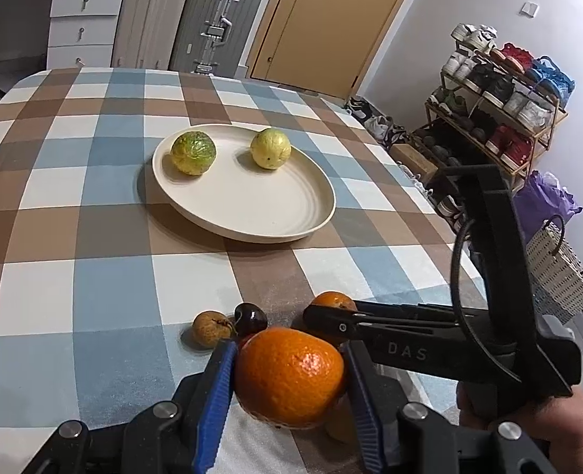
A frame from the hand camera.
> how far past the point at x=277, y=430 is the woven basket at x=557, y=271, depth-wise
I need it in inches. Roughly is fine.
29 in more distance.
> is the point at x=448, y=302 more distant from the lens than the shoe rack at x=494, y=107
nope
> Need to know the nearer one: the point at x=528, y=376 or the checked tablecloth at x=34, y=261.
The point at x=528, y=376, by the look of it.
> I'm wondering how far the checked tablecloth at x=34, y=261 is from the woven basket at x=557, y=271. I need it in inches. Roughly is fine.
Around 56 in.
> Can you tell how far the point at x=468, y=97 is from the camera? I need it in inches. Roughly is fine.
Roughly 65 in from the viewpoint.
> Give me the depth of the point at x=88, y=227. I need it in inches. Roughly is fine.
About 11 in from the camera.
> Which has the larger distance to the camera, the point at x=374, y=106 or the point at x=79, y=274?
That would be the point at x=374, y=106.
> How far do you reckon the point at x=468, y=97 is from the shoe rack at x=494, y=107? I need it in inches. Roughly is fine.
~8 in
